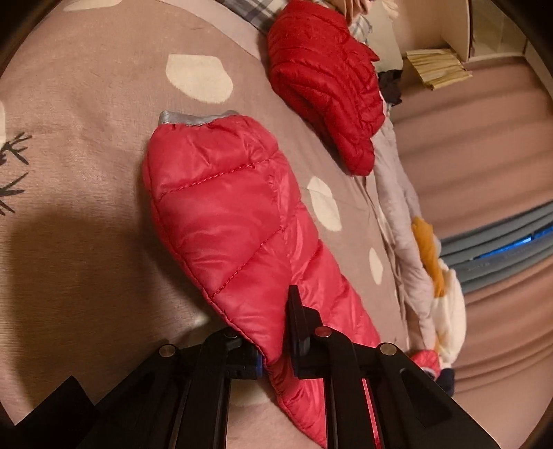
As seen in the photo, which lies farther from the camera: the point at x=341, y=135 or the point at x=457, y=269? Use a full sentence.
Given the point at x=341, y=135 and the point at x=457, y=269, the farther one from the lens is the point at x=457, y=269.
What's the z-distance of the point at x=302, y=98 from the camera in centimeters? Use a full sentence.
The point at x=302, y=98 appears at a camera distance of 23.3 cm.
How far is the point at x=426, y=258 from where the picture was taken in centimeters? Use a full sentence.
Looking through the camera, the point at x=426, y=258 is about 61.6 cm away.
For the point at x=416, y=194 and the point at x=389, y=170, which is farther from the camera? Use a full sentence.
Out of the point at x=416, y=194 and the point at x=389, y=170, the one further from the camera is the point at x=416, y=194.
What's the z-distance of the point at x=447, y=137 from the camera in centimeters? Use a full sentence.
The estimated depth of the point at x=447, y=137 from the camera is 90.1 cm.
how far the point at x=426, y=258 from the point at x=416, y=194
[centimeters] Use a full sentence.
Taking depth into account, the point at x=426, y=258 and the point at x=416, y=194 are 68.6 cm apart.
